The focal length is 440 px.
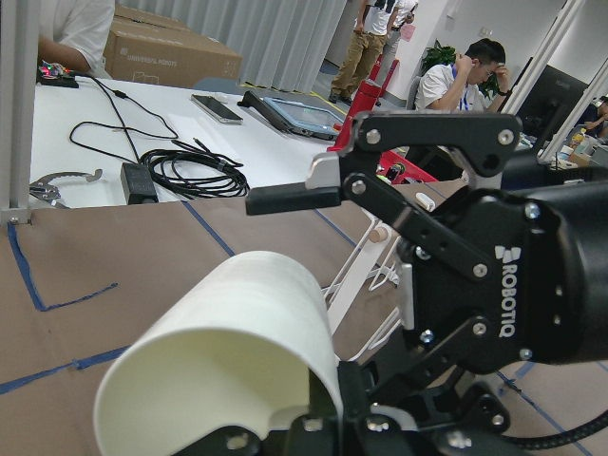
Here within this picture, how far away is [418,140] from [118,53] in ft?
9.256

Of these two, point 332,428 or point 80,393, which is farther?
point 80,393

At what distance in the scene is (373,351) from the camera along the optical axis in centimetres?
55.5

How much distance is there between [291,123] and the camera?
52.75 inches

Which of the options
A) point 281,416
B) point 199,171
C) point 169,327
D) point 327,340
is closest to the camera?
point 169,327

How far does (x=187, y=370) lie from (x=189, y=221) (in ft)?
1.588

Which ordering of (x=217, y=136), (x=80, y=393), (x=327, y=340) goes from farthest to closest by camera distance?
(x=217, y=136) → (x=80, y=393) → (x=327, y=340)

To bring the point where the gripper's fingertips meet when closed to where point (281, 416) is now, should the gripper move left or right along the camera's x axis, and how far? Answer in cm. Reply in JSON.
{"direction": "left", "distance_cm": 2.2}

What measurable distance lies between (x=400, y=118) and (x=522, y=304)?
87 millimetres

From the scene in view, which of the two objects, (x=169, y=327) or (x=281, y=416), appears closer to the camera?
(x=169, y=327)

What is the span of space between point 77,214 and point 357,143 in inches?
19.99

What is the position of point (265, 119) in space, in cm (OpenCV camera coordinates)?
(-12.7, -34.5, 137.4)

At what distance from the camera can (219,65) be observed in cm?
305.9

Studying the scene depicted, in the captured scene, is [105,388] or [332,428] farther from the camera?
[105,388]

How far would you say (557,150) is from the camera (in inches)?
66.82

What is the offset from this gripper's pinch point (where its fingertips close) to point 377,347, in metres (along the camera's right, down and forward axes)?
(0.079, 0.092, 0.403)

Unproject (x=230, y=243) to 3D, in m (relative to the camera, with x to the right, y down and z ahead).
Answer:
(-0.109, 0.020, 0.633)

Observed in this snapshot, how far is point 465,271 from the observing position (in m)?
0.169

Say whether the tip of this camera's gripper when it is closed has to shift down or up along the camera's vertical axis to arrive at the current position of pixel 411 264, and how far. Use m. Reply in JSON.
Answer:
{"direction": "up", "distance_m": 0.044}

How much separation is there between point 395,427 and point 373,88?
1258mm

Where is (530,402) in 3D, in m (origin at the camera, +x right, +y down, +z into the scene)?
(0.298, 0.229, 0.584)

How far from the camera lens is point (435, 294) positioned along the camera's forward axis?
0.176 m

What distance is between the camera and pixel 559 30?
106.7 centimetres

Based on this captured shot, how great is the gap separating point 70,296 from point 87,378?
0.338 ft

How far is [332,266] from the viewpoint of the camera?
2.238 ft

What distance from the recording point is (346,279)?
0.472 m

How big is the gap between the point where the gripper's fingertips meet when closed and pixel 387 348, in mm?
39
